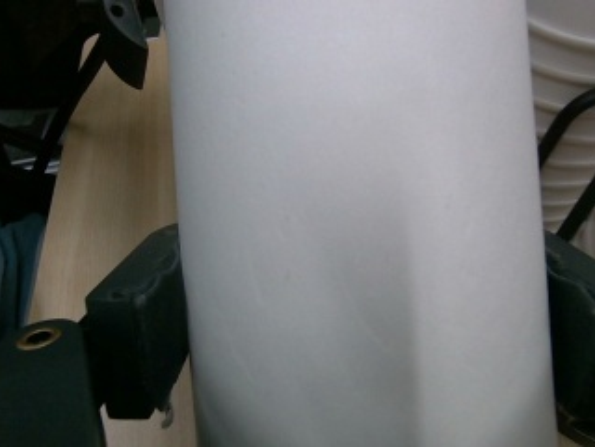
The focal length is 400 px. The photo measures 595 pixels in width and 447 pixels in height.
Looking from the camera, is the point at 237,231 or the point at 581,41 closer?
the point at 237,231

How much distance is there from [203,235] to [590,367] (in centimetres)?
7.0

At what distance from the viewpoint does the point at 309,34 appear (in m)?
0.061

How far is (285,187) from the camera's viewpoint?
2.50 inches

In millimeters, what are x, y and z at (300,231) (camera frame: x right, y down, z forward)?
(1, 1, 63)

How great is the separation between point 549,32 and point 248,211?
14.8 cm

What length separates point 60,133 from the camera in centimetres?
35.5

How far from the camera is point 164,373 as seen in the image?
75 mm

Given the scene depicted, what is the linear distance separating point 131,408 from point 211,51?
6.4cm

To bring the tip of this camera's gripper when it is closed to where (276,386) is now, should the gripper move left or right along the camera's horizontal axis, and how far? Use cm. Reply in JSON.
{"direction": "left", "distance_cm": 1.7}

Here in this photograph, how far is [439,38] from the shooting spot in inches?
2.41

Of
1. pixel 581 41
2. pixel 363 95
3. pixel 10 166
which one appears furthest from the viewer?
pixel 10 166

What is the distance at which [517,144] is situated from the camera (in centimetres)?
6.8

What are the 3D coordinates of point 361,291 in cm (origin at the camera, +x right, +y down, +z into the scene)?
(1.0, 1.1, 6.2)

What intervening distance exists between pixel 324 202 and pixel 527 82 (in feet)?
0.145

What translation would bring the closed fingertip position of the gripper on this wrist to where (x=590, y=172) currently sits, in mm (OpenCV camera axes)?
(123, -32, 70)

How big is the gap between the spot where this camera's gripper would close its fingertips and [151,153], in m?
0.260

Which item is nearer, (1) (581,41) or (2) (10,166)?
(1) (581,41)

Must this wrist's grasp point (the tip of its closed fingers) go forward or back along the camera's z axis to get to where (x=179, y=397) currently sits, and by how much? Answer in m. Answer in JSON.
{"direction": "forward", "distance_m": 0.100}

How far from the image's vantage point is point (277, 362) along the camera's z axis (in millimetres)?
66

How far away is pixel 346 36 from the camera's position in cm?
6.0

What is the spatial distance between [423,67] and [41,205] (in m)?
0.368

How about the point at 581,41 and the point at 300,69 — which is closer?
the point at 300,69

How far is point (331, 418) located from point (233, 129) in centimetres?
4.9

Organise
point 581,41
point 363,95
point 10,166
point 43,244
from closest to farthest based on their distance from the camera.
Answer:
point 363,95, point 581,41, point 43,244, point 10,166

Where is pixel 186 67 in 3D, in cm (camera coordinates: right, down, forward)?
(-1.9, -2.7, 7.1)

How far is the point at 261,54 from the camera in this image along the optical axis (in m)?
0.063
